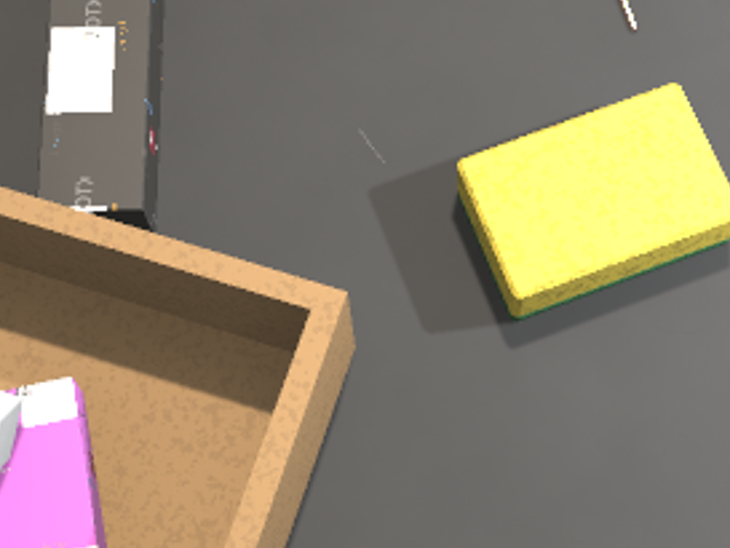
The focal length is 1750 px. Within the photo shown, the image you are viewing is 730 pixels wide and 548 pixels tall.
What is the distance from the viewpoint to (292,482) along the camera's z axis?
0.728 m

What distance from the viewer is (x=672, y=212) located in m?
0.769

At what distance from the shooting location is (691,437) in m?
0.770

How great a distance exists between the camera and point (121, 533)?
76.2 cm

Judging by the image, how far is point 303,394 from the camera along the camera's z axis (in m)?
0.705

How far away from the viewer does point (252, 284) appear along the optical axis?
72.2 centimetres

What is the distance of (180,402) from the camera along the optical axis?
781mm

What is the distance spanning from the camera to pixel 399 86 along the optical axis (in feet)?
2.735

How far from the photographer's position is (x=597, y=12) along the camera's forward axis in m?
0.843
